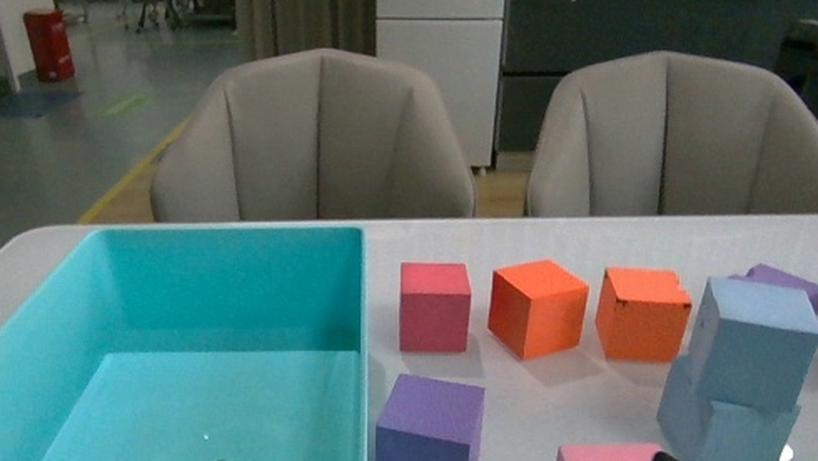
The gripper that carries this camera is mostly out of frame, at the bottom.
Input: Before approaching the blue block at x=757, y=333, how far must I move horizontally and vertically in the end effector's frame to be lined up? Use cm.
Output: right: 22.9 cm; down: 13.5 cm
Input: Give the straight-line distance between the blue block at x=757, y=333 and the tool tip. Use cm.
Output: 37.1 cm
